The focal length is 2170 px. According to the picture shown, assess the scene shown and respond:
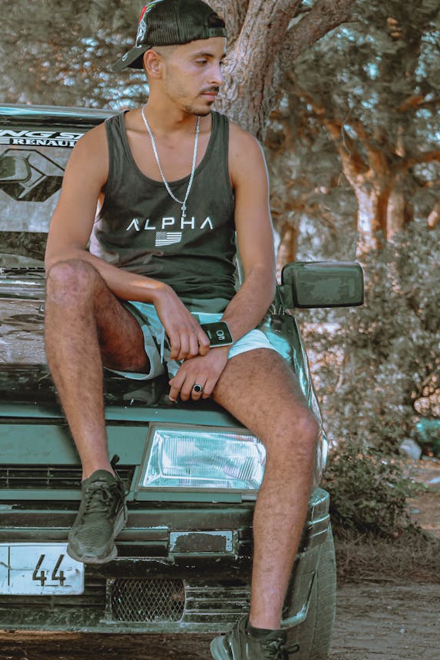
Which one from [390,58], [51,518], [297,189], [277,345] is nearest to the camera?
[51,518]

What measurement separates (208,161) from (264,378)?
117cm

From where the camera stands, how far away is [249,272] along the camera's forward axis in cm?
688

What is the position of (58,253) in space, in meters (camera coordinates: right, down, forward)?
(-0.50, -0.24, 6.65)

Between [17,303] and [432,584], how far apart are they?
13.4 ft

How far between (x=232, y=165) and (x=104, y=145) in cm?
43

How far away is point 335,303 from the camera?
733cm

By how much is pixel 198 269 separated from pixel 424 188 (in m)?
23.0

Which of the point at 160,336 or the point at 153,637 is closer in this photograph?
the point at 160,336

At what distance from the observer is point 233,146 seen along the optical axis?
713 centimetres

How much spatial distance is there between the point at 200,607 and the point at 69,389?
0.69 m

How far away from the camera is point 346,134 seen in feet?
84.2

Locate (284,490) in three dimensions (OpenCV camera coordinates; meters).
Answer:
(0.17, 0.43, 5.80)

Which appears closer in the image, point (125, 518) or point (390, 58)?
point (125, 518)

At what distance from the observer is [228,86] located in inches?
477

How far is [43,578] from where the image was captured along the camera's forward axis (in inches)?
225

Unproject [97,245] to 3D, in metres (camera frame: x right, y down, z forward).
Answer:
(-0.41, -0.28, 7.24)

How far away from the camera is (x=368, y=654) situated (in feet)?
26.0

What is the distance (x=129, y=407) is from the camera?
593 cm

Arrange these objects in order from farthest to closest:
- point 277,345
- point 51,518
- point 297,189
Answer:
point 297,189
point 277,345
point 51,518

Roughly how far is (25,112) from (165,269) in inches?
72.0

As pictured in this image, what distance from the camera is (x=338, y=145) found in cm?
2540

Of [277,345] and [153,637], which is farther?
[153,637]
